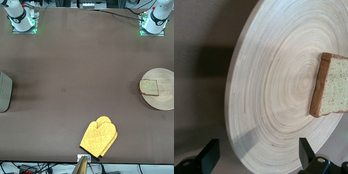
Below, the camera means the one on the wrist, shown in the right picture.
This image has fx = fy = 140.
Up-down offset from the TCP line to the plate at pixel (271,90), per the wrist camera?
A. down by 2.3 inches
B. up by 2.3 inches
B. up by 2.3 inches
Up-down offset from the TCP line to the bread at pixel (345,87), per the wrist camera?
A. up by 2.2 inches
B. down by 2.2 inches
A. up by 2.2 inches
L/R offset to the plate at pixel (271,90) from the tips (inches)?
right by 0.5 inches
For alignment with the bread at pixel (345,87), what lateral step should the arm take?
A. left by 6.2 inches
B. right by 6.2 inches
B. right by 6.2 inches
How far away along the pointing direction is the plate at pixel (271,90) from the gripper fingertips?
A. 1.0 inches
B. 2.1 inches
A. 1.0 inches
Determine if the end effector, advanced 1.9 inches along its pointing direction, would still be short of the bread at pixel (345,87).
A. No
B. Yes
B. Yes
